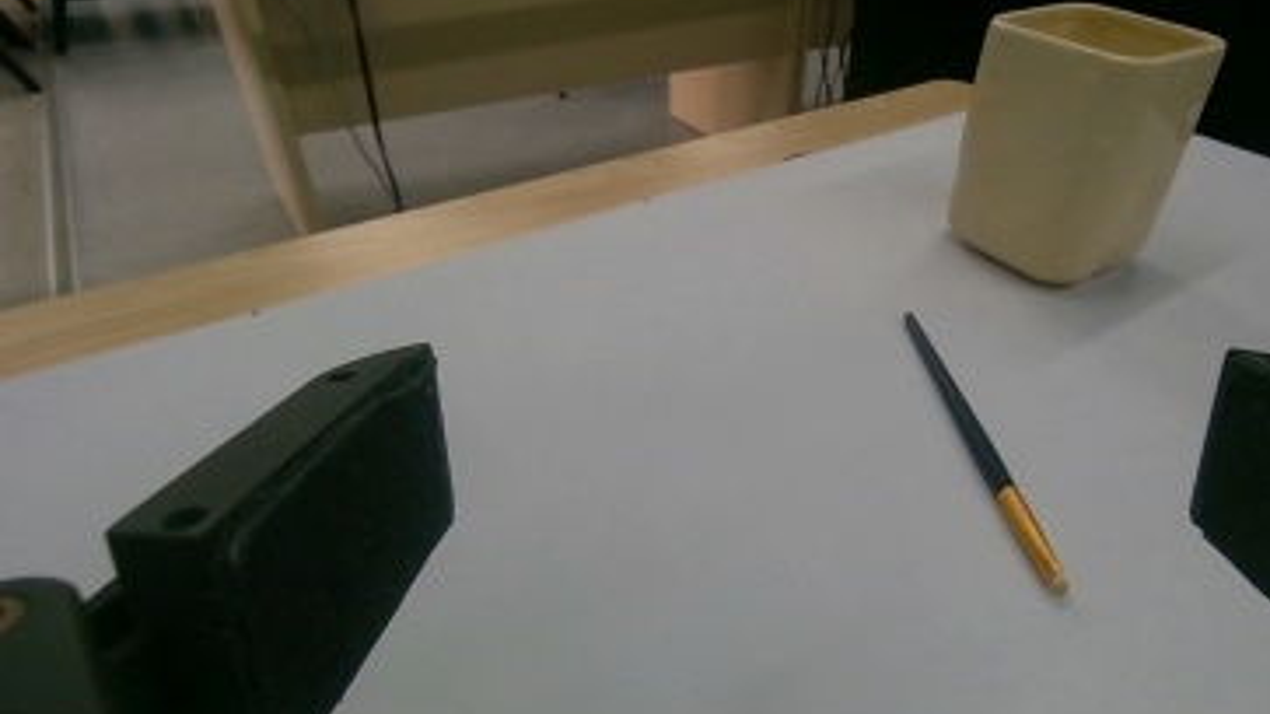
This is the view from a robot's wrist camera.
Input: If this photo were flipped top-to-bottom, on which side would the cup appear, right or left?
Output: right
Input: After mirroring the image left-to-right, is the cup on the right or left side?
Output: left
